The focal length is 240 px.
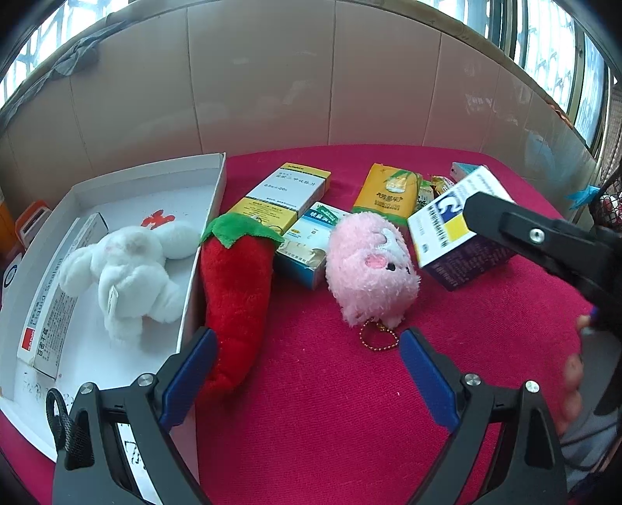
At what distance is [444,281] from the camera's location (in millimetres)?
163

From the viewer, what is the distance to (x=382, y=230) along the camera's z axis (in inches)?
5.69

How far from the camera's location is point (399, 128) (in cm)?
35.5

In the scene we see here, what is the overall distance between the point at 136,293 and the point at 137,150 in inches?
11.33

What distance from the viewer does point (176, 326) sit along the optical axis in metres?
0.142

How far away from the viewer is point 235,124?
29.1 centimetres

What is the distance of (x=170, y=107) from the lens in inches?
9.40

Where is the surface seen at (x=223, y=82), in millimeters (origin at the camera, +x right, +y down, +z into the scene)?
(-115, -241, 239)

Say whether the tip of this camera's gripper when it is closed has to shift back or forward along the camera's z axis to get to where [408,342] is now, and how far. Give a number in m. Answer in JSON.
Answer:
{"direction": "back", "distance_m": 0.030}

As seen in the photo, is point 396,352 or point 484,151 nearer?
point 396,352

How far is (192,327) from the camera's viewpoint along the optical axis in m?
0.118

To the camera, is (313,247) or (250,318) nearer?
(250,318)

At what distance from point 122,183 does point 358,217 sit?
0.972 feet

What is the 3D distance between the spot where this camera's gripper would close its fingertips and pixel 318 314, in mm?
30

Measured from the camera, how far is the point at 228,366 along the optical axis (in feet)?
0.349

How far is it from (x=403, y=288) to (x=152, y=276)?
0.482 ft

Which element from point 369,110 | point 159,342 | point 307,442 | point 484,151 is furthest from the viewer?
point 484,151

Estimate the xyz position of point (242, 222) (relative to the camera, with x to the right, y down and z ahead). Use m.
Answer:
(-0.042, -0.025, 0.144)

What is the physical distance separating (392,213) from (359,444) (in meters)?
0.171

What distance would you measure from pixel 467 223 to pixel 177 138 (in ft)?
1.184

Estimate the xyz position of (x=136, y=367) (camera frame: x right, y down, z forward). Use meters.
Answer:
(-0.117, 0.072, 0.119)

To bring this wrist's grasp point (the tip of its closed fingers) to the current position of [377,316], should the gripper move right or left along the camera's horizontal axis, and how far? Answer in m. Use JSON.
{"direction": "right", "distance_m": 0.041}

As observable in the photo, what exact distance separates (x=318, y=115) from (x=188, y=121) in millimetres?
193

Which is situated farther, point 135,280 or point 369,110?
point 369,110

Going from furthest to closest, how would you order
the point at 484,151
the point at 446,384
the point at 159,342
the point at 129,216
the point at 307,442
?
the point at 484,151
the point at 129,216
the point at 159,342
the point at 307,442
the point at 446,384

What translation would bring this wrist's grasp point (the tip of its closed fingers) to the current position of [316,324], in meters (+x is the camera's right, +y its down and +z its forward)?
(0.005, 0.006, 0.024)

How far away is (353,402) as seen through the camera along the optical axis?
12.1 centimetres
